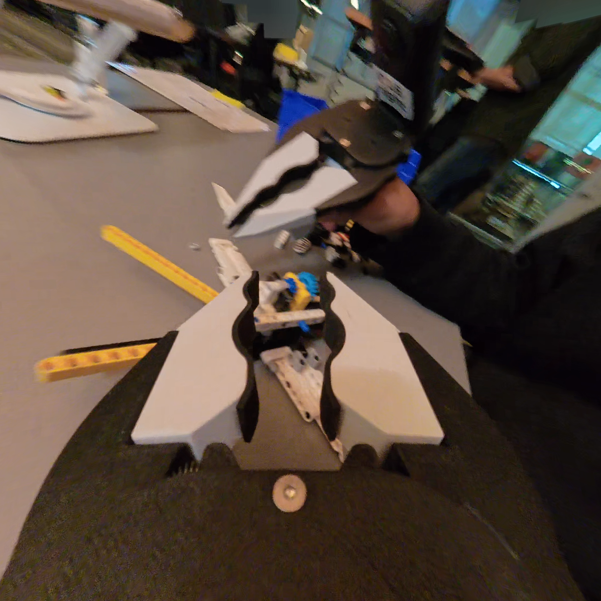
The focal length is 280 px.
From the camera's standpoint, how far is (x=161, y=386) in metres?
0.074

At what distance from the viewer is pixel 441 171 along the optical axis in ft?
5.905

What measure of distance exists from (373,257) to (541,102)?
5.955ft

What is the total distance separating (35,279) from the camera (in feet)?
0.609

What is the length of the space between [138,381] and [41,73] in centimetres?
60.4

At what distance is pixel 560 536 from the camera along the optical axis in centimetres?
18.9

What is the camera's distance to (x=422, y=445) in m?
0.063

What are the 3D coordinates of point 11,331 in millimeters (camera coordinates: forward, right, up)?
(158, -166, -18)

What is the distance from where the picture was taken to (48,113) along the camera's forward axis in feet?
1.100

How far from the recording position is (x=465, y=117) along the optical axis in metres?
1.871

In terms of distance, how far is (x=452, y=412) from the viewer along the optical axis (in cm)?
6.9

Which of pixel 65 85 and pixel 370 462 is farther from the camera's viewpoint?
pixel 65 85

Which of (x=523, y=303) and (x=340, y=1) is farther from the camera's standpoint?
(x=340, y=1)

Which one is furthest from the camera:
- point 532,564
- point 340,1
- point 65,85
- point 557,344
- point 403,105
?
point 340,1

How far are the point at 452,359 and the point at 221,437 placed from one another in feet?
1.022

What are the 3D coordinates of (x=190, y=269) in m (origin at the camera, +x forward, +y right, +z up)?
(0.252, -0.099, 0.028)

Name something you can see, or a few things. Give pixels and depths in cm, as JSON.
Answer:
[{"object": "person", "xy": [539, 74], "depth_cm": 134.4}, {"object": "assembly", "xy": [287, 318], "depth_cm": 18.2}]

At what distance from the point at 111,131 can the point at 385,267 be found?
40.1 cm
